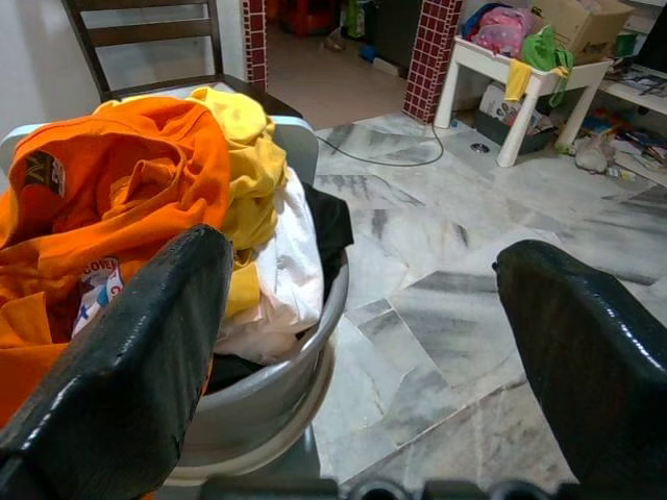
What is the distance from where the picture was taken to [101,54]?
1.111 m

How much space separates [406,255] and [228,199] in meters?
1.025

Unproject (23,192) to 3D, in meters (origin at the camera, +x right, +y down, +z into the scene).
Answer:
(-0.225, -0.042, 0.298)

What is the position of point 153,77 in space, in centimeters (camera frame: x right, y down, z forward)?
(-53.5, -51.0, 121.8)

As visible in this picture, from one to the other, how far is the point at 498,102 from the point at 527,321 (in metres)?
1.944

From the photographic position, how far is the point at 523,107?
5.285ft

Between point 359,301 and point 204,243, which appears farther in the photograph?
point 359,301

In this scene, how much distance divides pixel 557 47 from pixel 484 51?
10.36 inches

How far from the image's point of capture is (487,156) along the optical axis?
1.793 m

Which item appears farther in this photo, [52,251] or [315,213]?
[315,213]

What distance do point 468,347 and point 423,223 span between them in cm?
49.2

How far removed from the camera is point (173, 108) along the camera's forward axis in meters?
0.343

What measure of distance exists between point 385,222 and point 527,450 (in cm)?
77.7

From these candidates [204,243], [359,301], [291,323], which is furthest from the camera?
[359,301]

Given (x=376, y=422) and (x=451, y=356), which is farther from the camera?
(x=451, y=356)

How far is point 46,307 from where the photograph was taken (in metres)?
0.284

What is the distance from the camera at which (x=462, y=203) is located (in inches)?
59.82

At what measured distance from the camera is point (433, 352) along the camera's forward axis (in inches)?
41.13

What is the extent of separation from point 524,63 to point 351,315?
3.939 feet

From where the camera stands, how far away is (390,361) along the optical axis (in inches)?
40.11

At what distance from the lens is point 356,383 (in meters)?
0.970

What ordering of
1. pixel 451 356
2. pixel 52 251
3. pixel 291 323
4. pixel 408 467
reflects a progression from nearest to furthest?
1. pixel 52 251
2. pixel 291 323
3. pixel 408 467
4. pixel 451 356

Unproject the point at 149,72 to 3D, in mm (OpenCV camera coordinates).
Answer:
(-541, -519, 1204)
